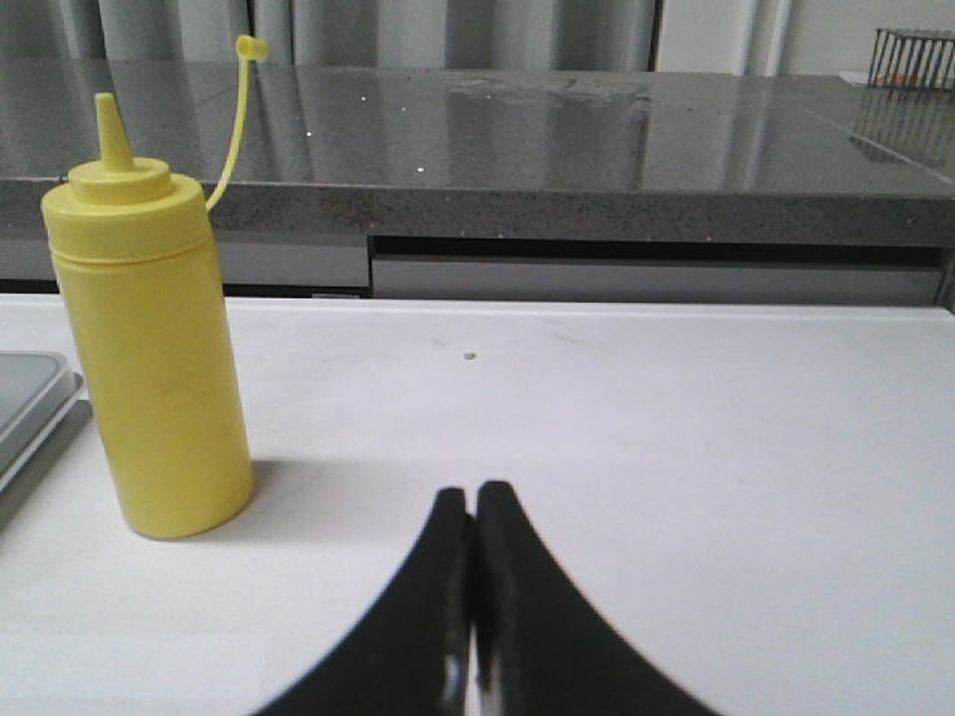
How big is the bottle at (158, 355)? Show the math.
Physical size: about 19.8 cm
Edges: (97, 96), (200, 531)
Size in the image = sqrt((200 - 97)^2 + (531 - 96)^2) = 447 px
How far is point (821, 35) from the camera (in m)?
1.067
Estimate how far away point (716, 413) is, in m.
0.454
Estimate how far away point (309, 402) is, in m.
0.463
